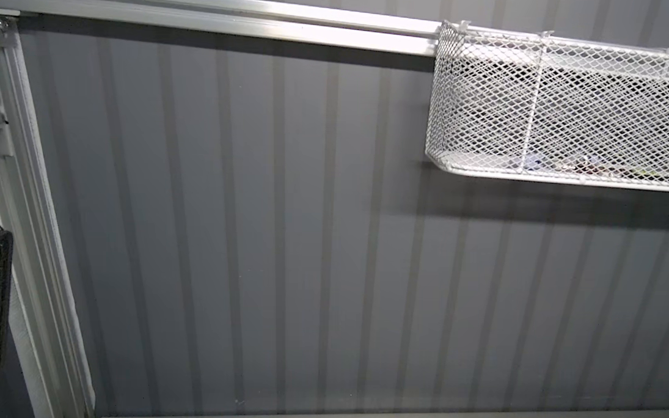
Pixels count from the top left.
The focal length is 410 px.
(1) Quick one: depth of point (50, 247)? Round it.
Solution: approx. 50 centimeters
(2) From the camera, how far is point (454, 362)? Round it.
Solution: approx. 56 centimeters
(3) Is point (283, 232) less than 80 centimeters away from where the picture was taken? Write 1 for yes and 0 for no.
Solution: 1
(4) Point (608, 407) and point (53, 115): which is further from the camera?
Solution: point (608, 407)
